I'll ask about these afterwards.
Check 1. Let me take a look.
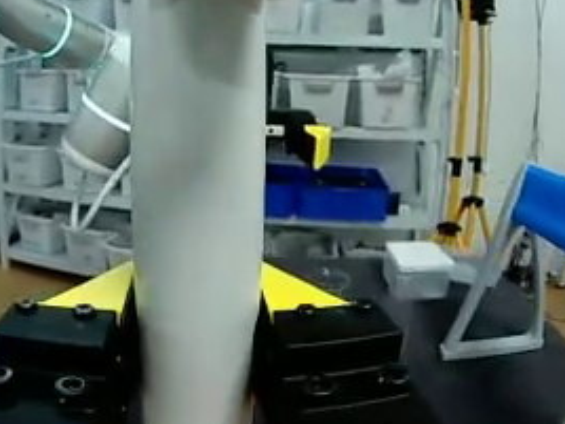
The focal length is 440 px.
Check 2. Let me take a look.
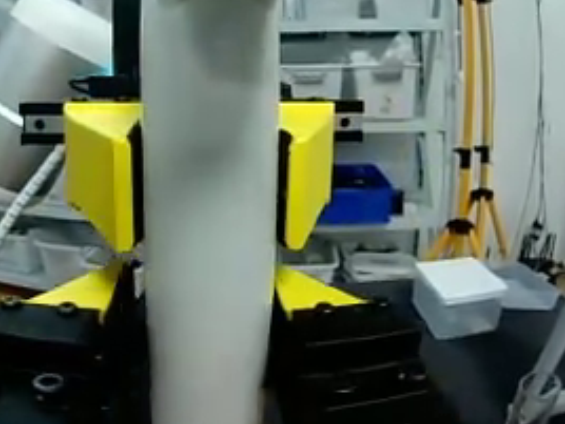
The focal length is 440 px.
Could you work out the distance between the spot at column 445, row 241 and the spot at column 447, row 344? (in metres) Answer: approximately 1.30 m
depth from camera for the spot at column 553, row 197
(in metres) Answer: approximately 2.43 m
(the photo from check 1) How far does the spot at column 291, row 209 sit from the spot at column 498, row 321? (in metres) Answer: approximately 1.45 m
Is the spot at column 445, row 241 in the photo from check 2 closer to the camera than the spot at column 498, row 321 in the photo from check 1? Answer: no
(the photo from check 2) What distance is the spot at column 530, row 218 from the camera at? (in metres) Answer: approximately 2.45 m
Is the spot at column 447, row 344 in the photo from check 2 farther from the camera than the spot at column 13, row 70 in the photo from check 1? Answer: no
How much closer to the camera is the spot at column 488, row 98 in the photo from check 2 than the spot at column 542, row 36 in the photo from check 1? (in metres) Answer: 0.44 m
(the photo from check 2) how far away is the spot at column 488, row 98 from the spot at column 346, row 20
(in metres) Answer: approximately 0.79 m
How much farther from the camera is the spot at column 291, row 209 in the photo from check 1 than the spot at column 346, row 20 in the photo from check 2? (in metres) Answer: 0.37 m
